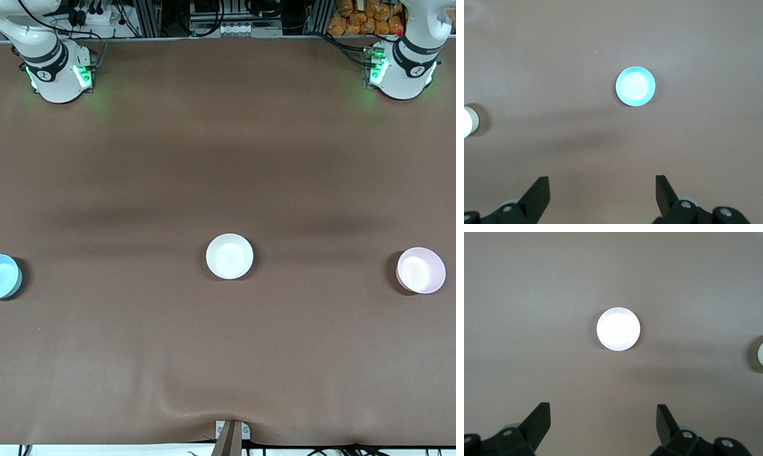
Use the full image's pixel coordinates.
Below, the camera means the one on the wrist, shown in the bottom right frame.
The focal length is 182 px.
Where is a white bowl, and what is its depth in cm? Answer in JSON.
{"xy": [618, 329], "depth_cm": 54.2}
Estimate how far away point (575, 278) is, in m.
0.526
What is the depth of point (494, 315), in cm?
54.0
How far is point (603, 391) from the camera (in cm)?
56.9
